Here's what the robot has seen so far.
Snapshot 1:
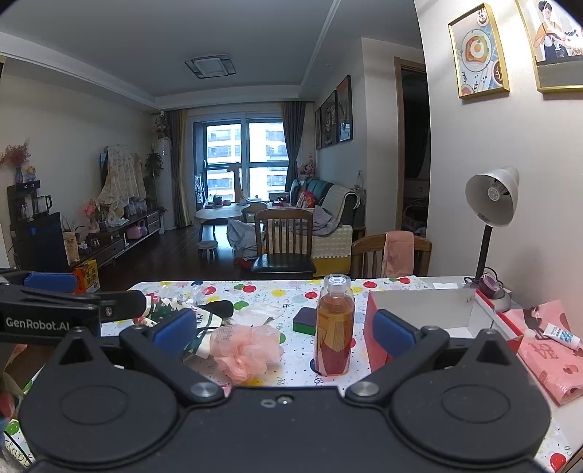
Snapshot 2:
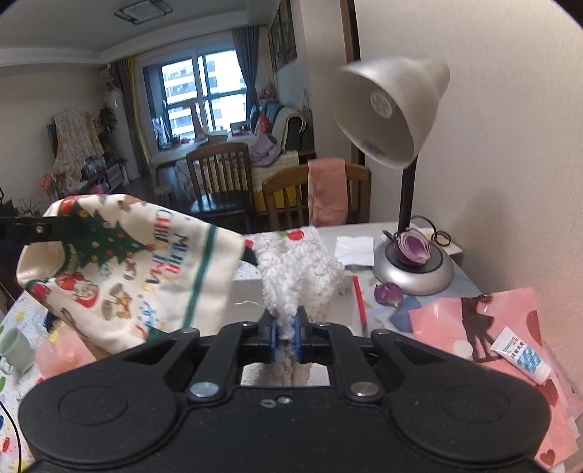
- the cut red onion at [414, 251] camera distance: 0.46 meters
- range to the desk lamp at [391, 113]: 0.28 meters
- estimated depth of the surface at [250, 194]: 1.81 meters
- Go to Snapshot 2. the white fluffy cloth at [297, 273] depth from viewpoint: 0.14 meters
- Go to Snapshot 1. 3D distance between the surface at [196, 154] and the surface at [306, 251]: 3.93 meters
